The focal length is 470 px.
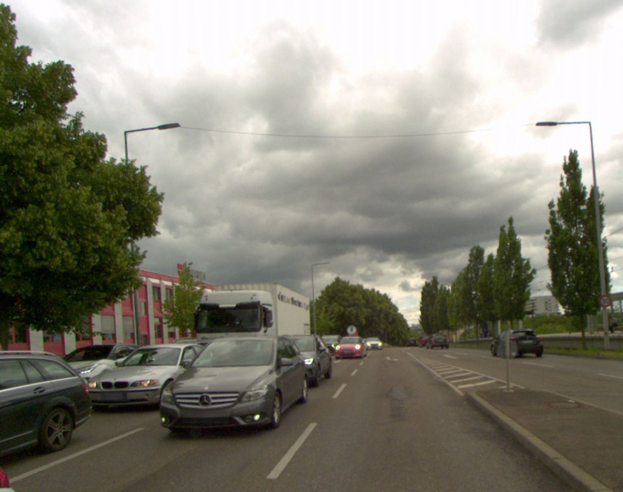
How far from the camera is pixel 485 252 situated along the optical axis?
45.3m

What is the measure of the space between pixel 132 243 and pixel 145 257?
2.33 meters

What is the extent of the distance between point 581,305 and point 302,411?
18992 millimetres

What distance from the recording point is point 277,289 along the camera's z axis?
19.4 meters

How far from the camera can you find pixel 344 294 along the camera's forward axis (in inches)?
2928

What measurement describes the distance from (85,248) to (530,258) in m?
29.5

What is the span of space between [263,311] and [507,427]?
12046 millimetres

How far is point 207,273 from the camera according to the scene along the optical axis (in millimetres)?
56947

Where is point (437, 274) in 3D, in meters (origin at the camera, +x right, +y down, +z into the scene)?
(20.53, 4.49, 73.61)

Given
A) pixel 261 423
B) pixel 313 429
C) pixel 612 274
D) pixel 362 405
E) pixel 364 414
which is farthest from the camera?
pixel 612 274

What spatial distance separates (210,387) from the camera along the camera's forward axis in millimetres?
6996

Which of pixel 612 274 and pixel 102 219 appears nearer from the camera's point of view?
pixel 102 219

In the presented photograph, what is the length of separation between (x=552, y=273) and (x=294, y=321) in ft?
46.3

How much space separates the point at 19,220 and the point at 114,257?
2.67 metres

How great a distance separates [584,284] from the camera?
22258 mm

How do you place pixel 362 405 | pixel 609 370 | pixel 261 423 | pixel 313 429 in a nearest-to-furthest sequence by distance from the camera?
pixel 261 423 → pixel 313 429 → pixel 362 405 → pixel 609 370

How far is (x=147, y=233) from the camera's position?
1869 centimetres

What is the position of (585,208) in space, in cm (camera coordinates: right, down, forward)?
(1504, -210, 2446)

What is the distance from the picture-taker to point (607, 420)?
637cm

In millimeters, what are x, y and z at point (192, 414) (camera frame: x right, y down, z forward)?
(-1704, 2487, 6930)

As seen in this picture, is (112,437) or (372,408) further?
(372,408)

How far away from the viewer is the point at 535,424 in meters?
6.36

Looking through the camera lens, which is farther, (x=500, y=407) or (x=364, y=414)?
(x=364, y=414)
